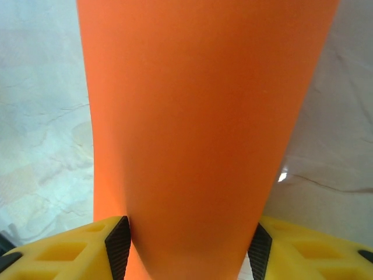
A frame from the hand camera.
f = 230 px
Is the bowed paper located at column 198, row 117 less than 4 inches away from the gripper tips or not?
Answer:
yes
